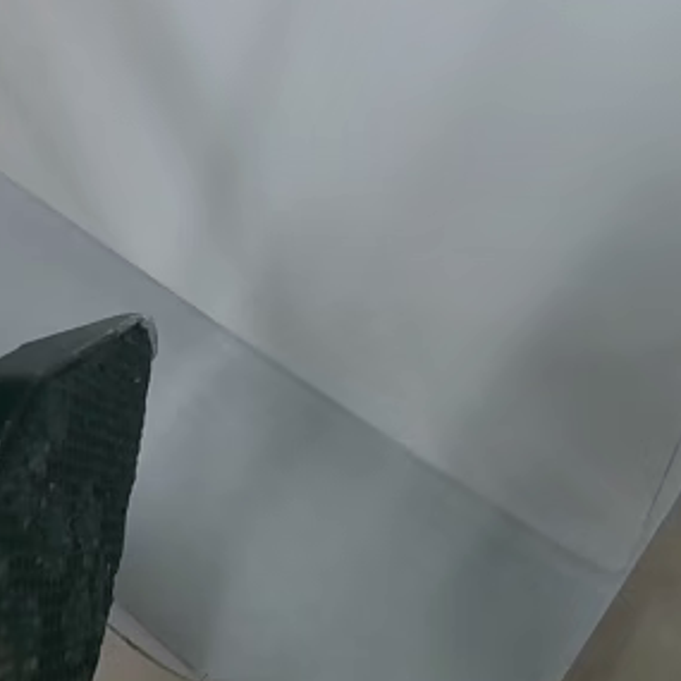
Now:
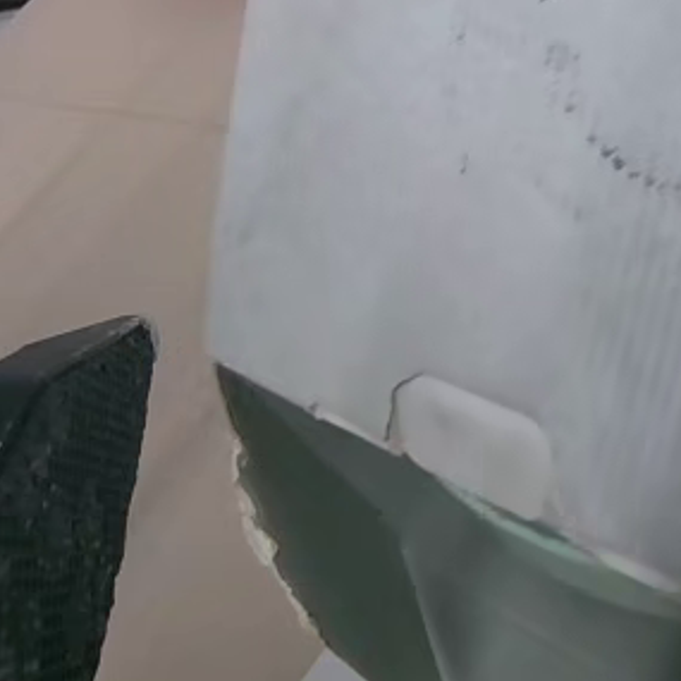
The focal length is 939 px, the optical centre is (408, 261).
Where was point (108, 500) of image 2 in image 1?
on the gripper
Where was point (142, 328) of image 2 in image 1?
on the gripper
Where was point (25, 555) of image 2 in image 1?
on the gripper
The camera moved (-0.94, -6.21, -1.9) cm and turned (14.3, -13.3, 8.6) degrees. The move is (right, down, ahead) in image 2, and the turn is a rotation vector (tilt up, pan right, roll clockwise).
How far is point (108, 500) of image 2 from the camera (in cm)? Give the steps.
Match in image 1: it moves with the camera, so can't triangulate
Depth by eye ≈ 8.7 cm
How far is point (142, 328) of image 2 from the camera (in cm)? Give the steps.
Match in image 1: it moves with the camera, so can't triangulate
Depth by eye ≈ 10.1 cm
